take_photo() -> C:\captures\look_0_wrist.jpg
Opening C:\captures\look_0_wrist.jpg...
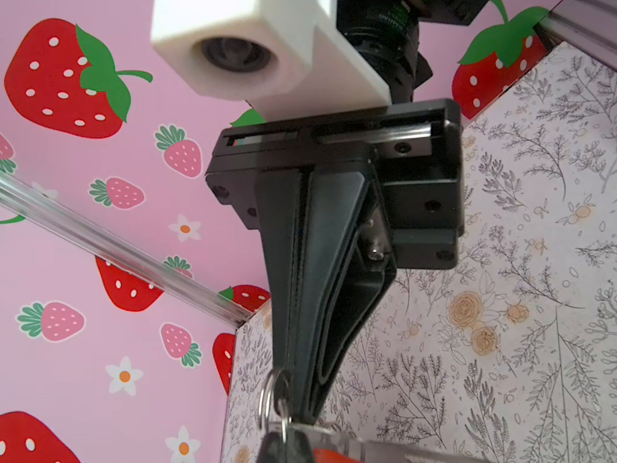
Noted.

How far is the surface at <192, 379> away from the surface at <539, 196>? roughly 62.5 centimetres
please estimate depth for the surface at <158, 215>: roughly 73.9 centimetres
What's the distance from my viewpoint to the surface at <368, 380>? roughly 49.7 centimetres
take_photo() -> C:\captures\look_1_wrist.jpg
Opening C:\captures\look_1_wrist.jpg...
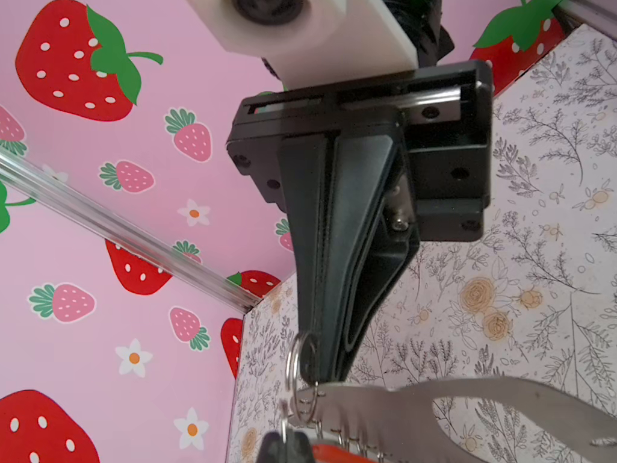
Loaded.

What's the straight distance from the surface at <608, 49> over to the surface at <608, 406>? roughly 35.9 centimetres
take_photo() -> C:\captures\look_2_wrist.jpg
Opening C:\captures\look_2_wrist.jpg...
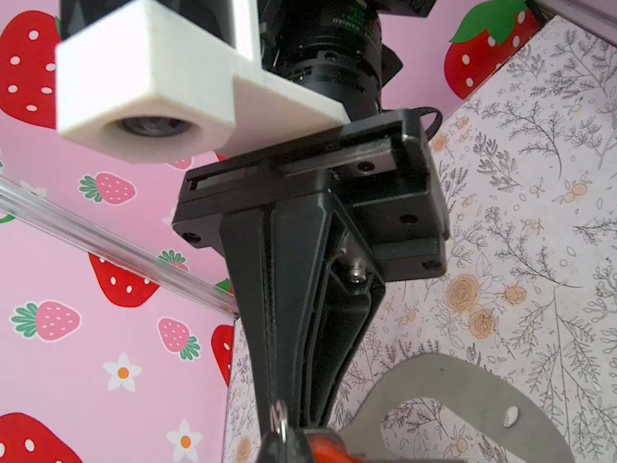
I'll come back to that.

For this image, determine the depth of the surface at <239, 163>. roughly 15.7 centimetres
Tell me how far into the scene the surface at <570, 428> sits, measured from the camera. roughly 31.2 centimetres
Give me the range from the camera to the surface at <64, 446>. roughly 54.9 centimetres
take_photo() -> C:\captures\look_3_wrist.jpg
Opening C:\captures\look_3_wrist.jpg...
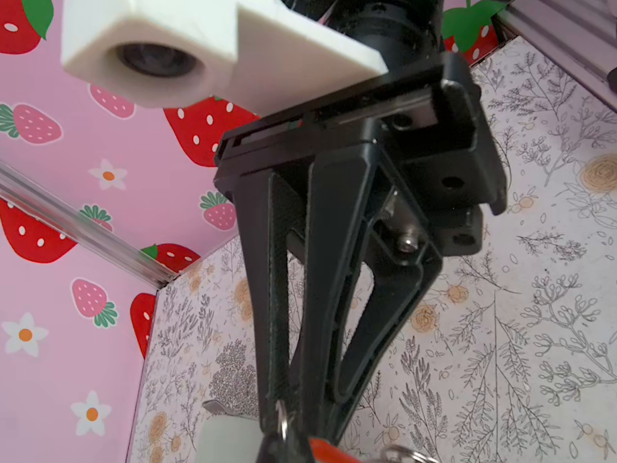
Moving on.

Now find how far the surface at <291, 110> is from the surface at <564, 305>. roughly 30.6 centimetres
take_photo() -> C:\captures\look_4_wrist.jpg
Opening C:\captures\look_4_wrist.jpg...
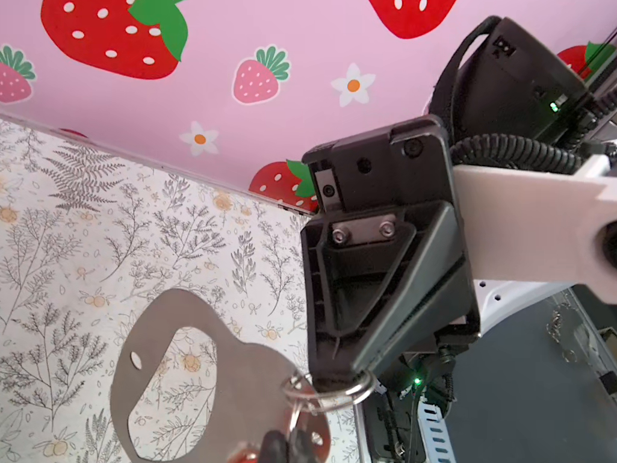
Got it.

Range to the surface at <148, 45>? roughly 54.1 centimetres
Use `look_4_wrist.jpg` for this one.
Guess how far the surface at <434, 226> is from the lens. roughly 15.6 centimetres
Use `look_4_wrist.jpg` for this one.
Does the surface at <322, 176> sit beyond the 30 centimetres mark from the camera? nope
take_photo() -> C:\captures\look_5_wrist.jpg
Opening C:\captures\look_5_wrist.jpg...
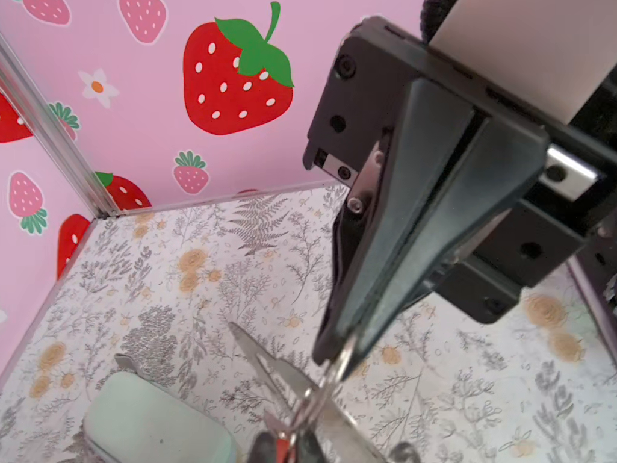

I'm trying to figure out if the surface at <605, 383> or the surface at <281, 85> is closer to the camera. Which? the surface at <605, 383>
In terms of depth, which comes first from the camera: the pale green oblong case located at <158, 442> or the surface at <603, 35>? the surface at <603, 35>
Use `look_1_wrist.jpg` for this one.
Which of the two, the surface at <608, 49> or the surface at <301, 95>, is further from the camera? the surface at <608, 49>
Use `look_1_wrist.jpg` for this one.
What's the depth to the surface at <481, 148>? roughly 14.7 centimetres
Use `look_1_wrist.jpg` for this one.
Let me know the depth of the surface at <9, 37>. roughly 55.7 centimetres
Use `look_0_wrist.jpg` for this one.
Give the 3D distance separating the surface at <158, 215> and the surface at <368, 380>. roughly 47.1 centimetres
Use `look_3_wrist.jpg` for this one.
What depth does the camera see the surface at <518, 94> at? roughly 48.1 centimetres
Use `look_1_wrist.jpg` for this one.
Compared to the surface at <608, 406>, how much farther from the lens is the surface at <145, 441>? roughly 30.6 centimetres
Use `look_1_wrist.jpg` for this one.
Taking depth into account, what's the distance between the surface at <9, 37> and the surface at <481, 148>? roughly 68.4 centimetres
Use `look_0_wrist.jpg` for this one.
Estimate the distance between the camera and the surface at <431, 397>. roughly 42.3 centimetres
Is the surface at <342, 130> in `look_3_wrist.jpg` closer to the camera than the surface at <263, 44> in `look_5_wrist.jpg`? yep
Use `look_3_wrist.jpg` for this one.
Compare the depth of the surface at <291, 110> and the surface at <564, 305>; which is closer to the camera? the surface at <291, 110>
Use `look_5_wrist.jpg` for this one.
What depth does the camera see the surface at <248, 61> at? roughly 58.2 centimetres
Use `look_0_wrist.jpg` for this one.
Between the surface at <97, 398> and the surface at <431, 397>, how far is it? roughly 49.9 centimetres
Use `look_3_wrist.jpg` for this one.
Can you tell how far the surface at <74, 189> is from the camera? roughly 67.8 centimetres
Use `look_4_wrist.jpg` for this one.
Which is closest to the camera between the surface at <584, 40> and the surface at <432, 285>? the surface at <432, 285>
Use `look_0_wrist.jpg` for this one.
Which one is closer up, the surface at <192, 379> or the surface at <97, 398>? the surface at <97, 398>
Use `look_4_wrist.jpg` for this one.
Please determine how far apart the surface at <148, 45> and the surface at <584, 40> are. roughly 61.9 centimetres
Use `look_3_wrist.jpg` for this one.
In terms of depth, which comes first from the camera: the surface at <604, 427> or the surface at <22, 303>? the surface at <604, 427>
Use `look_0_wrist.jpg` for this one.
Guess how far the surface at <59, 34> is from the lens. roughly 54.4 centimetres
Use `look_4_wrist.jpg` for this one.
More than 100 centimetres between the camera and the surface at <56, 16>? nope
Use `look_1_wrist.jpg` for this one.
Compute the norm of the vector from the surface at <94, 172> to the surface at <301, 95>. roughly 66.2 centimetres
